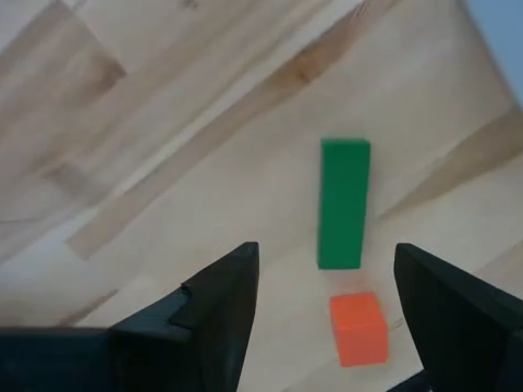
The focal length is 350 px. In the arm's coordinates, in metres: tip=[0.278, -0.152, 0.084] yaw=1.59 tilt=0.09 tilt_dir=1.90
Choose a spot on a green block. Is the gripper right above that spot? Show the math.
Green block: at (343, 204)
Where the gripper would land: (305, 178)
Error right in the picture ≈ 0.021 m
Error up in the picture ≈ -0.013 m
Picture right, in the arm's axes = (cos(yaw), sin(yaw)) = (cos(1.59), sin(1.59)) = (-0.019, 1.000)
Picture up, in the arm's axes = (-sin(yaw), cos(yaw)) = (-1.000, -0.019)
Move = error right × picture right + error up × picture up = 0.021 × (-0.019, 1.000) + (-0.013) × (-1.000, -0.019) = (0.013, 0.021) m
Target = tip + move = (0.278, -0.152) + (0.013, 0.021) = (0.291, -0.131) m
Length of the move = √(0.013² + 0.021²) = 0.025 m
Lined up (within 0.02 m)? 0.025 ≥ 0.02, so no
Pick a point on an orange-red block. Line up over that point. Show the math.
Orange-red block: at (359, 326)
Where the gripper would land: (305, 178)
Error right in the picture ≈ 0.029 m
Error up in the picture ≈ -0.084 m
Picture right, in the arm's axes = (cos(yaw), sin(yaw)) = (cos(1.59), sin(1.59)) = (-0.019, 1.000)
Picture up, in the arm's axes = (-sin(yaw), cos(yaw)) = (-1.000, -0.019)
Move = error right × picture right + error up × picture up = 0.029 × (-0.019, 1.000) + (-0.084) × (-1.000, -0.019) = (0.083, 0.031) m
Target = tip + move = (0.278, -0.152) + (0.083, 0.031) = (0.361, -0.121) m
Length of the move = √(0.083² + 0.031²) = 0.089 m
Lined up already (within 0.02 m)? 0.089 ≥ 0.02, so no
